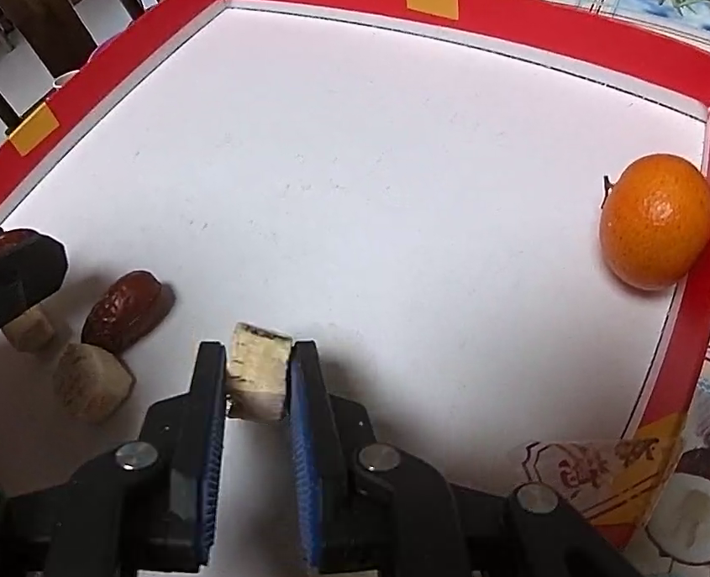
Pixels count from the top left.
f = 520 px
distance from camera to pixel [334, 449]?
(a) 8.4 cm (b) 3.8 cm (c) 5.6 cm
a

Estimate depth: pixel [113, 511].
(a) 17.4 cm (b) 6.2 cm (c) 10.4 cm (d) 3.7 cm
b

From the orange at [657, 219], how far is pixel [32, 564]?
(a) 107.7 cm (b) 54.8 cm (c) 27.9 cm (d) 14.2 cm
d

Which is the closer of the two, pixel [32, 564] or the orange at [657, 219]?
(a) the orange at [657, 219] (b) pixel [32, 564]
b

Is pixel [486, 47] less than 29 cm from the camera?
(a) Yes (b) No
a

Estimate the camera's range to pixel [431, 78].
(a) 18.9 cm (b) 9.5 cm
a

